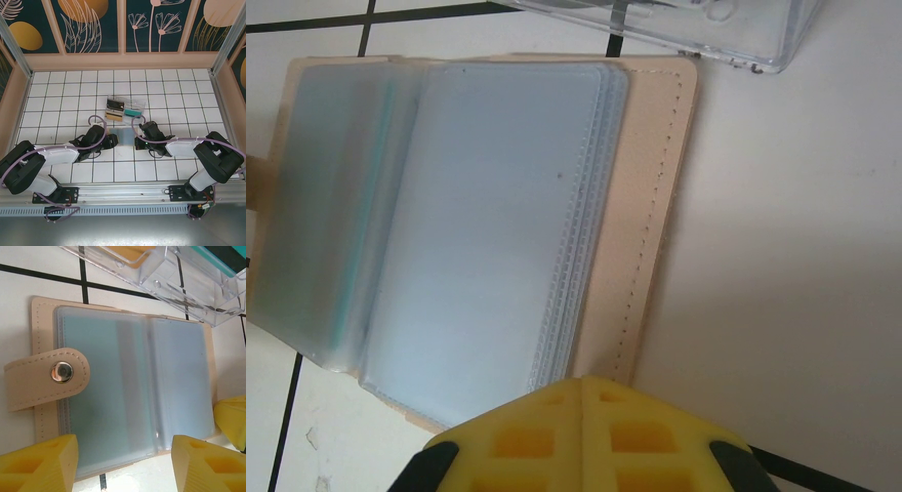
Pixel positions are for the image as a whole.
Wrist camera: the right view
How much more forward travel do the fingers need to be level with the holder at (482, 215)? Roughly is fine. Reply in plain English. Ignoring sideways offset, the holder at (482, 215) is ahead of the fingertips along the approach axis by 0.03 m.
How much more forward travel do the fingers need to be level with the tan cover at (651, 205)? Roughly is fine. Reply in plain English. Ignoring sideways offset, the tan cover at (651, 205) is ahead of the fingertips along the approach axis by 0.02 m.
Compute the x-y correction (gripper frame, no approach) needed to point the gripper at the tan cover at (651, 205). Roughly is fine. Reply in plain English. The alignment correction needed for the tan cover at (651, 205) in the tool frame is 0.02 m right and 0.04 m up.
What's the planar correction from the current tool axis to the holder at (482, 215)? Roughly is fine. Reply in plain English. Centering the claw on the holder at (482, 215) means moving it 0.03 m left and 0.03 m up.
